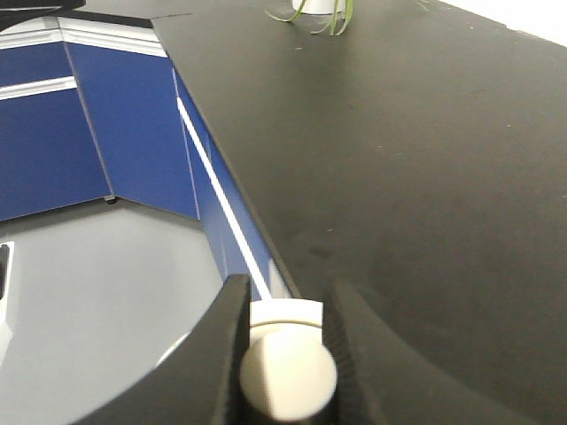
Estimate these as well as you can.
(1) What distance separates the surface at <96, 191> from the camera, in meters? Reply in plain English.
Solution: Relative to the camera, the surface at <96, 191> sits at a depth of 1.63 meters.
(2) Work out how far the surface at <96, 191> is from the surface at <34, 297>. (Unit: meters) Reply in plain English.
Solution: The surface at <96, 191> and the surface at <34, 297> are 0.44 meters apart.
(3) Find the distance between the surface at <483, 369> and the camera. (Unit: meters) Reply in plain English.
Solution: The estimated depth of the surface at <483, 369> from the camera is 0.34 meters.
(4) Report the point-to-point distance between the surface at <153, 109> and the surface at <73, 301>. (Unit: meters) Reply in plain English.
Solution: Measured point to point, the surface at <153, 109> and the surface at <73, 301> are 0.63 meters apart.
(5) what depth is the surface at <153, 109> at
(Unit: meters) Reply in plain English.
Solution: In camera coordinates, the surface at <153, 109> has a depth of 1.34 meters.
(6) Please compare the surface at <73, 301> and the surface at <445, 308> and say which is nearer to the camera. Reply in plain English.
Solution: For the surface at <73, 301> versus the surface at <445, 308>, closer to the camera is the surface at <445, 308>.
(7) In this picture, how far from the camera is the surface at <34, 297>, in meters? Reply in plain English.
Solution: The distance from the camera to the surface at <34, 297> is 1.34 meters.
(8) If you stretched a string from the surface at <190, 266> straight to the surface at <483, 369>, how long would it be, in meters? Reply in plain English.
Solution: Taking depth into account, the surface at <190, 266> and the surface at <483, 369> are 1.20 meters apart.
